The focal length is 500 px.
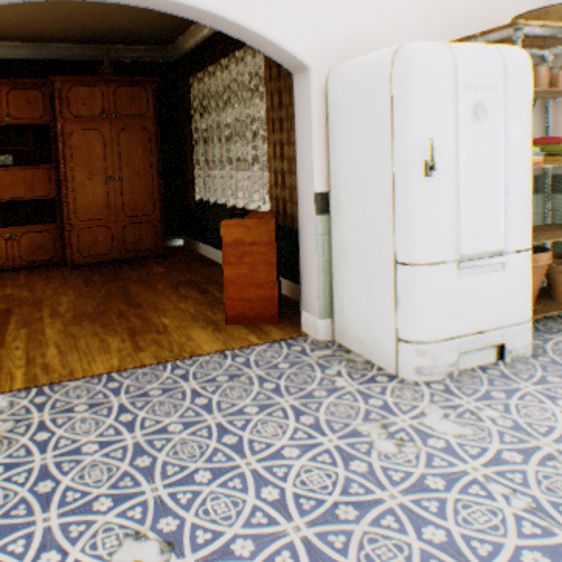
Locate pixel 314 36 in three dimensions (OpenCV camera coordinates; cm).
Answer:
(24, -176, 340)

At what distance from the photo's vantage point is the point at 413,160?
2.98 metres

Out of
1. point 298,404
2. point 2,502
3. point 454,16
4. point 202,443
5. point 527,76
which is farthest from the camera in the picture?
point 454,16

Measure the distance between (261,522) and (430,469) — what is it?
0.82 metres

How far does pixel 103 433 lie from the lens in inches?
105

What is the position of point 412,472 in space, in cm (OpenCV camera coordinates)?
(54, 80, 244)

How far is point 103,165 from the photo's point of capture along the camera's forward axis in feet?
21.0

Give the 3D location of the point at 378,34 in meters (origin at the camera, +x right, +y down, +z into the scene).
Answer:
(0.73, -1.86, 3.64)

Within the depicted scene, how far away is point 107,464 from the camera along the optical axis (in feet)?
7.91

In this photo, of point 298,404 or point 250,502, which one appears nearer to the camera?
point 250,502

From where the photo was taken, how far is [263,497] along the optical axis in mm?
2240

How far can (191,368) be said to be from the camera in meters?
3.45

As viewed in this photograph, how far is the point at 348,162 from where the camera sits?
3.42 meters

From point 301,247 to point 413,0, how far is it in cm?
210

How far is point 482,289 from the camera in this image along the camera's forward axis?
338 centimetres

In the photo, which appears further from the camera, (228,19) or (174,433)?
(228,19)

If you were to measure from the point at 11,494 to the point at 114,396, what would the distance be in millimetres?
904

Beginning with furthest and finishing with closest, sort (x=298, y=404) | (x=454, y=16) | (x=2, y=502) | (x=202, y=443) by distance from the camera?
(x=454, y=16)
(x=298, y=404)
(x=202, y=443)
(x=2, y=502)

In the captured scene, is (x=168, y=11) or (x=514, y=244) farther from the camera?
(x=514, y=244)

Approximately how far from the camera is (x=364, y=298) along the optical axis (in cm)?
354

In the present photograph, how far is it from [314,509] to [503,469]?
34.7 inches

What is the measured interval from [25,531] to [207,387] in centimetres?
135

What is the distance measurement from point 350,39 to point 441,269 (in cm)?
178
